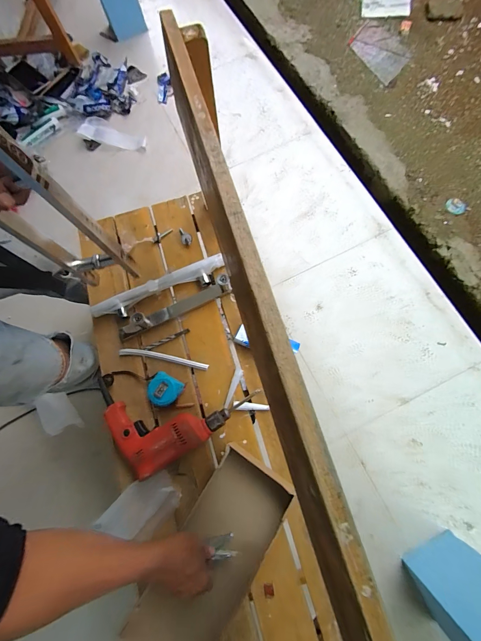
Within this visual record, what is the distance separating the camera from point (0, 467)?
1.029 m

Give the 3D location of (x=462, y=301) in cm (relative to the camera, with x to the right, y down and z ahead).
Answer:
(95.9, -8.3, 124.0)

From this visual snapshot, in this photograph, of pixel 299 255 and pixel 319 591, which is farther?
pixel 299 255

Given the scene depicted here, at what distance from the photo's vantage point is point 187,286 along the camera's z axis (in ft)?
2.302

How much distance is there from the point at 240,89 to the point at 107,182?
79.0cm

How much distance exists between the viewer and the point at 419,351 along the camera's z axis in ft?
3.419

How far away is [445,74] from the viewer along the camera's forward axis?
1514mm

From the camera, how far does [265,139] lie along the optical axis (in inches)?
51.91

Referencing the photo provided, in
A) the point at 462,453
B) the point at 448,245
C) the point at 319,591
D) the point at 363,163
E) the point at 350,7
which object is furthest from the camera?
the point at 350,7

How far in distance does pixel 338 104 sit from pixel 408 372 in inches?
56.44

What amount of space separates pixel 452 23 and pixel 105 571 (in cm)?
271.0

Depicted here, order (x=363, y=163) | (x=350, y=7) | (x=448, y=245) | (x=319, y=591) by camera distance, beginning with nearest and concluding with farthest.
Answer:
(x=319, y=591), (x=448, y=245), (x=363, y=163), (x=350, y=7)

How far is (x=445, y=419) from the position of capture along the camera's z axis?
980mm

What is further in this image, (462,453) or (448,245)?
(448,245)

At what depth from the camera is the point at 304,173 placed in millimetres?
1259

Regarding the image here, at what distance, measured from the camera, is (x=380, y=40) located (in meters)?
1.622

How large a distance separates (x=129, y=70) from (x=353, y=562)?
2.044 metres

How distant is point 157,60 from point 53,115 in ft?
2.034

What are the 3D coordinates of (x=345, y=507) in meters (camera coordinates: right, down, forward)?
(0.088, 0.155, 0.239)

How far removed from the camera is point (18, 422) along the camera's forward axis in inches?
43.34

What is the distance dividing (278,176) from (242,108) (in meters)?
0.416

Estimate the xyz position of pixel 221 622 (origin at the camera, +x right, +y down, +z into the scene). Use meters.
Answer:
(-0.032, 0.506, 0.481)
